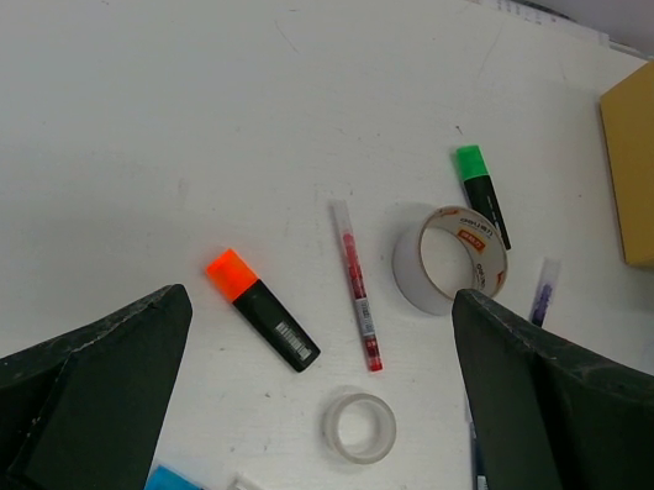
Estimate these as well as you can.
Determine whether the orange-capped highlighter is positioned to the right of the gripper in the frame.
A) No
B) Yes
A

